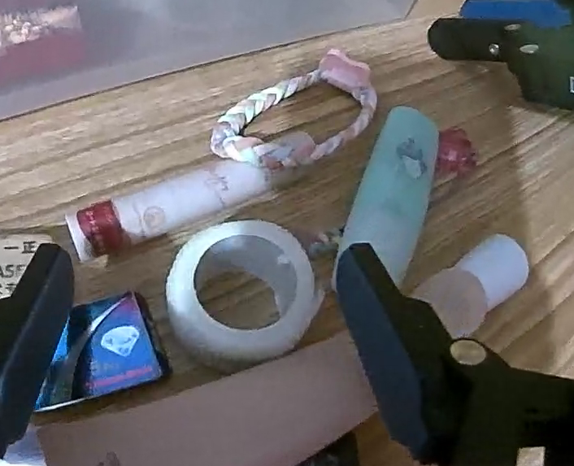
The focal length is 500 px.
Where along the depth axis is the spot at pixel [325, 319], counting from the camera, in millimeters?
152 millimeters
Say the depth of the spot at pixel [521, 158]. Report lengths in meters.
0.20 meters
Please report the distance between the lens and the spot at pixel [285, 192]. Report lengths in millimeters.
171 millimeters
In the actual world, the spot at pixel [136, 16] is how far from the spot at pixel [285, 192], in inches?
3 inches
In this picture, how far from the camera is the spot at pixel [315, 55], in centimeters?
20 centimeters
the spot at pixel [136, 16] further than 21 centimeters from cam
no
